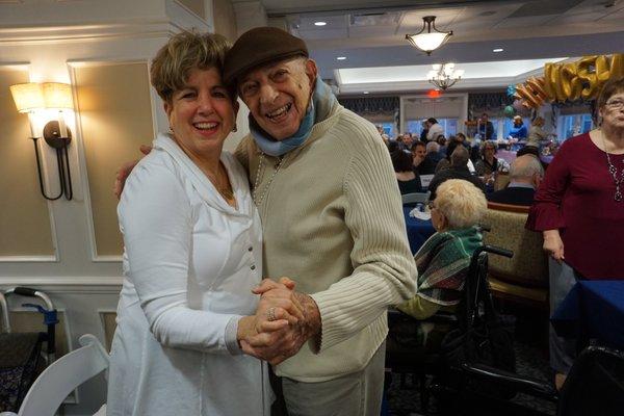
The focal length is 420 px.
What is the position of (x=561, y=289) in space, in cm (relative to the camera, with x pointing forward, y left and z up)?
(219, -129, -42)

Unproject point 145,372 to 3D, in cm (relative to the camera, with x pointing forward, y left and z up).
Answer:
(97, 38, -38)

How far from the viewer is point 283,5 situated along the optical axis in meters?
3.71

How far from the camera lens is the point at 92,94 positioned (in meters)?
2.09

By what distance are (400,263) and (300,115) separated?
0.42 m

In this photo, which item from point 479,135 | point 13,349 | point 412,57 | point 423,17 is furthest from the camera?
point 479,135

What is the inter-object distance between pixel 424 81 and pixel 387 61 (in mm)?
6956

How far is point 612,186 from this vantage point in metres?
1.95

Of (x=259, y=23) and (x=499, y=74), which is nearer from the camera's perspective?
(x=259, y=23)

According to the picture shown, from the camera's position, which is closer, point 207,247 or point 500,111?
point 207,247

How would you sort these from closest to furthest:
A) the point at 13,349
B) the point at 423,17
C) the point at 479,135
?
the point at 13,349, the point at 423,17, the point at 479,135

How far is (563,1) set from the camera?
14.8 ft

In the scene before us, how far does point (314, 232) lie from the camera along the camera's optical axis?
1.00 meters

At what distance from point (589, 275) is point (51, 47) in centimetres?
281

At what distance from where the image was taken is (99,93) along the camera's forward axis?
6.84 feet

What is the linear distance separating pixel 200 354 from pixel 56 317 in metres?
1.60

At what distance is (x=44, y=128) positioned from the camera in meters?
2.06

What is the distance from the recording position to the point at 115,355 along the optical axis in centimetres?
103

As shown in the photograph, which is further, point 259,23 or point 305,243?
point 259,23

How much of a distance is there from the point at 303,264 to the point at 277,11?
3432 millimetres

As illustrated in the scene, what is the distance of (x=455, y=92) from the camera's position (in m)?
14.7

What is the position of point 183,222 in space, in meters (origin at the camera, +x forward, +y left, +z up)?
(0.88, 0.27, -0.03)

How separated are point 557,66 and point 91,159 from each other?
252 inches
